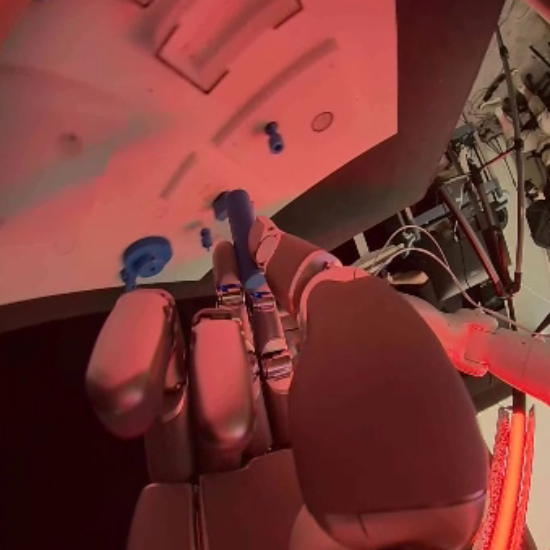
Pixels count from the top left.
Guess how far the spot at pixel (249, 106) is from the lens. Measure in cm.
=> 15.7 centimetres
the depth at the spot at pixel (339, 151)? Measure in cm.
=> 25.1 centimetres
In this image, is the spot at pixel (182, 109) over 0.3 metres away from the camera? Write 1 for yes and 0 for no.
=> 0
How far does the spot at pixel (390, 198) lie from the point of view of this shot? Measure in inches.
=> 18.6 inches
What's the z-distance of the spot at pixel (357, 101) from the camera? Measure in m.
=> 0.184 metres
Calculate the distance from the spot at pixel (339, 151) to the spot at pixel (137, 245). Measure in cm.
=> 25.4 centimetres
